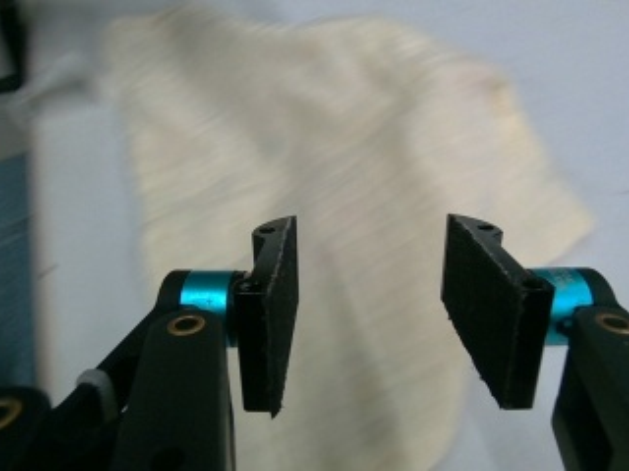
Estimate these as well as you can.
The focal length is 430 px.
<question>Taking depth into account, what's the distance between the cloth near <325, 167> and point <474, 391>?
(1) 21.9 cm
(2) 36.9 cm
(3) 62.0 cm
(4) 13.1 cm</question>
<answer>(4) 13.1 cm</answer>
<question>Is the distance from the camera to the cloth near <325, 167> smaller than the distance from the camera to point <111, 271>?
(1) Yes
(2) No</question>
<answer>(2) No</answer>
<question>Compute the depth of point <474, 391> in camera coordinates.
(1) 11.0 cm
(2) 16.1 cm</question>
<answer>(2) 16.1 cm</answer>
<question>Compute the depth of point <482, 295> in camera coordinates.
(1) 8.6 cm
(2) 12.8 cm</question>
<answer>(1) 8.6 cm</answer>
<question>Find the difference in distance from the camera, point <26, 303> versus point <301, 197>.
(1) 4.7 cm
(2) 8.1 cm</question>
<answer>(2) 8.1 cm</answer>
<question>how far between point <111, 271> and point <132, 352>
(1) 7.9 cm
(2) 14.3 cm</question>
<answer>(2) 14.3 cm</answer>
